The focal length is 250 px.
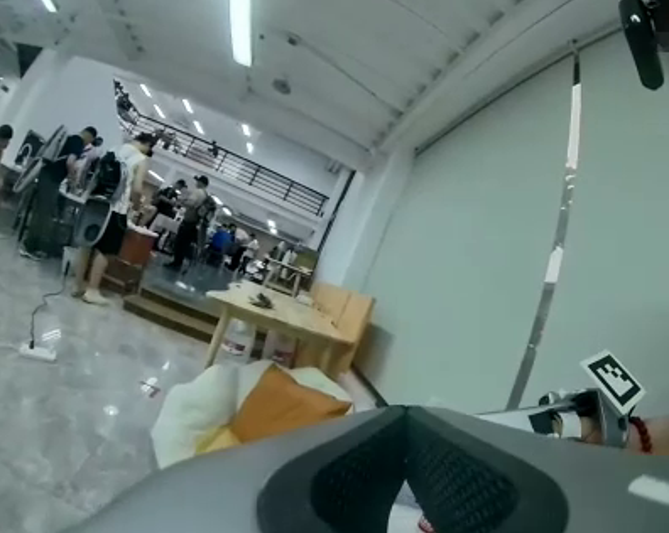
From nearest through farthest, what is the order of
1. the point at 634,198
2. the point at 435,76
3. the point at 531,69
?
1. the point at 634,198
2. the point at 531,69
3. the point at 435,76

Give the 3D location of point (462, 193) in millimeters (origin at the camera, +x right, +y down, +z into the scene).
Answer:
(735, -456, 1362)

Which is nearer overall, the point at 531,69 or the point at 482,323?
the point at 482,323

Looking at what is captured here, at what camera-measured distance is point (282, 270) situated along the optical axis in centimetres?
351.9

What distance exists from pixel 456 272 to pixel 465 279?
0.086 m

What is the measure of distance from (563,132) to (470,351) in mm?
1037

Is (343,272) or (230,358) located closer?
(230,358)

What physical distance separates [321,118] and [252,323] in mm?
2937

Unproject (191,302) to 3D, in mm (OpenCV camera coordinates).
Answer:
(-1693, 397, 2962)

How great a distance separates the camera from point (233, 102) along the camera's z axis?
11.242 ft

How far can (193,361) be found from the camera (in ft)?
6.527

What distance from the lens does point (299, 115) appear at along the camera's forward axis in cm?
335.3

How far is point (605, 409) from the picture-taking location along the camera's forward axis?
0.366 feet

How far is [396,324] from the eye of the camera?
1498mm

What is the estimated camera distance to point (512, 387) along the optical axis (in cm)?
61.1

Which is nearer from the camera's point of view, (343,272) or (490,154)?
(490,154)

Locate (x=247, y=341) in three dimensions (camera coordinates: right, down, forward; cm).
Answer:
(-77.3, 63.7, 220.5)

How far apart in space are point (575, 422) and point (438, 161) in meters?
2.149

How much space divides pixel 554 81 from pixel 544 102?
0.530 feet

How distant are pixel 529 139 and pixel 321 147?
2.922 meters

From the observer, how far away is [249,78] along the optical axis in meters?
2.892

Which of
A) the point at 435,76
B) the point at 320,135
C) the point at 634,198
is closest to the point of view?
the point at 634,198

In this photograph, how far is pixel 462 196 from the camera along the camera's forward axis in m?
1.348
